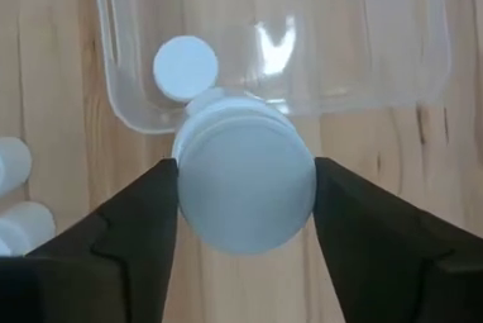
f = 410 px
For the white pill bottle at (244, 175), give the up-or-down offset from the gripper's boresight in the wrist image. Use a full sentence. According to the wrist camera, the white pill bottle at (244, 175) sits relative to the claw's center line at 0.4cm up.
